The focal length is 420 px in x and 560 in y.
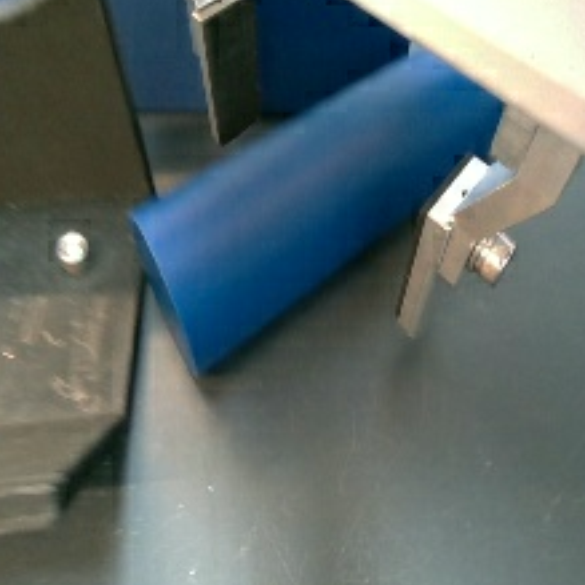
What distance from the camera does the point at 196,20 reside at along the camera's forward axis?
13.6 cm

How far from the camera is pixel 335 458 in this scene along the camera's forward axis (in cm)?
12.0

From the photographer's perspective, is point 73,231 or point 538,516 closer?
point 538,516

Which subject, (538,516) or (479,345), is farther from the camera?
(479,345)

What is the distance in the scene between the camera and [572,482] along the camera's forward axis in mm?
117

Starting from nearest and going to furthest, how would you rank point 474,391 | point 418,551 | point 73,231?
point 418,551
point 474,391
point 73,231

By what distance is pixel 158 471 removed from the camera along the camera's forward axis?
0.118 metres

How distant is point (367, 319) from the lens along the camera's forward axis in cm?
14.2

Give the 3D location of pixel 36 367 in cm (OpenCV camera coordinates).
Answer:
(-7.7, 1.7, 12.6)

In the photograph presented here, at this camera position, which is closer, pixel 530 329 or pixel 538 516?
pixel 538 516

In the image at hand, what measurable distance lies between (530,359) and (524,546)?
0.046 m

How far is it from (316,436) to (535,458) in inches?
2.51

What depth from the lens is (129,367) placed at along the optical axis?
12.7cm

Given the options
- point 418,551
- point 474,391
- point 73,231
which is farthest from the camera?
point 73,231

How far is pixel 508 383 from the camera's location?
131mm

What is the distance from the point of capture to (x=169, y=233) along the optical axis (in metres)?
0.109

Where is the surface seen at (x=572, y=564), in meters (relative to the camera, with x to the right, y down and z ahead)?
(0.073, 0.053, 0.107)

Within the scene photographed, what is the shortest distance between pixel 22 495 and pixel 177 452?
0.046 meters

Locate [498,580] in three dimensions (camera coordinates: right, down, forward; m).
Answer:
(0.052, 0.055, 0.105)

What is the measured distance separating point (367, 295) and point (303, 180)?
4.3 cm

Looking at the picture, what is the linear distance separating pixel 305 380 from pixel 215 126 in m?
0.080

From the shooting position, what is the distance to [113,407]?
0.394ft

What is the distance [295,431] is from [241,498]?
0.068 feet
